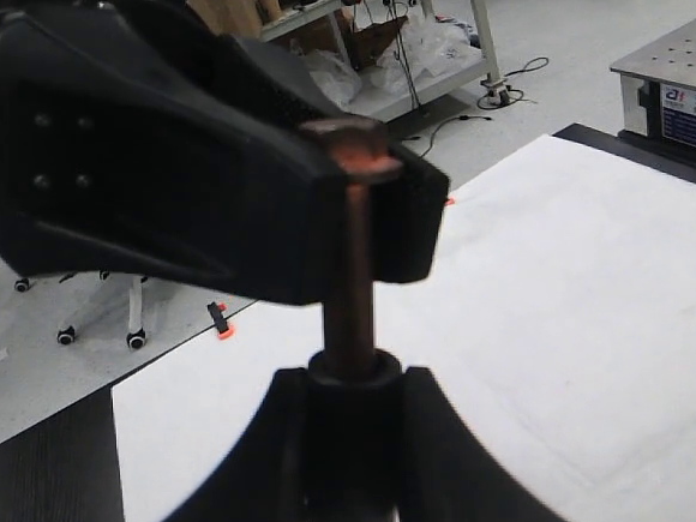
| distance camera to the black sleeve at column 347, row 441 | 4 in |
| the spot at pixel column 504, row 70 minus the spot at pixel column 456, row 505 depth | 96 in |
| Euclidean distance the spot at pixel column 504, row 70 to the black sleeve at column 347, row 441 | 104 in |
| farther of the spot at pixel column 93, row 127 and the spot at pixel column 423, row 153 | the spot at pixel column 423, row 153 |
| the spot at pixel column 273, row 23 depth value | 77 in |
| spatial distance the spot at pixel column 106, row 234 to the spot at pixel column 423, row 153 | 85 in |
| nearer the camera, the spot at pixel column 106, row 234 or the spot at pixel column 133, row 321 | the spot at pixel column 106, row 234 |
